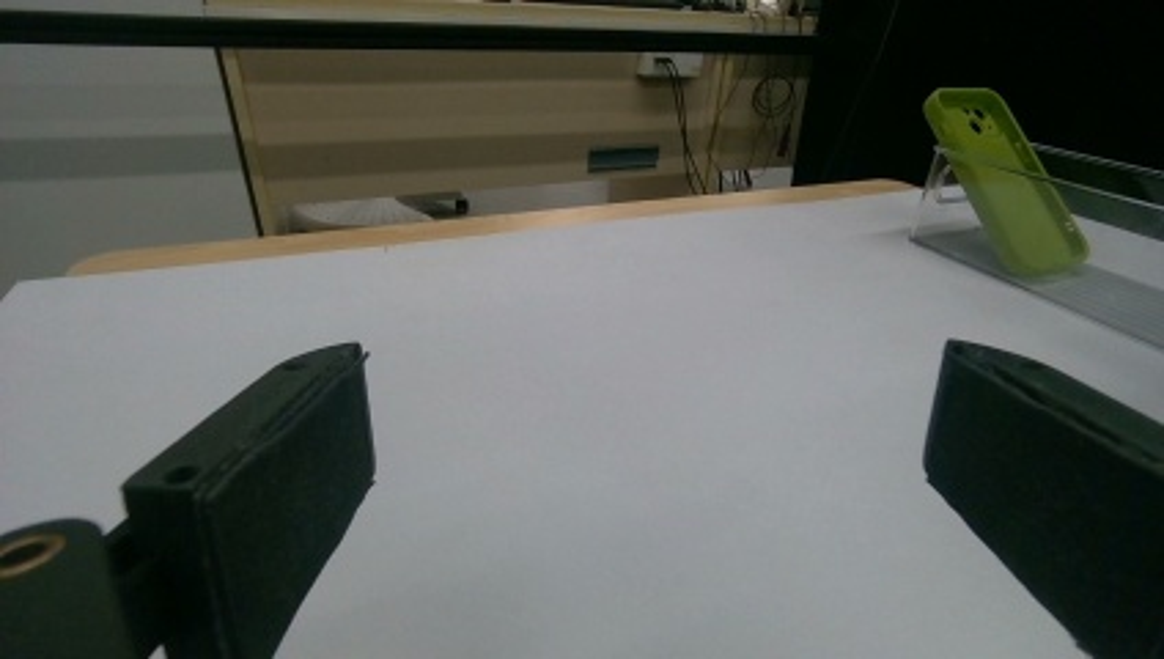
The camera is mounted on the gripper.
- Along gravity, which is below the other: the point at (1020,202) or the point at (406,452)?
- the point at (406,452)
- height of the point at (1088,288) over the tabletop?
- around 16mm
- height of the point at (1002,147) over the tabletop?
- around 71mm
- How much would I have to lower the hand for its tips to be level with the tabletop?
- around 97mm
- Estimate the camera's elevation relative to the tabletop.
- around 160mm
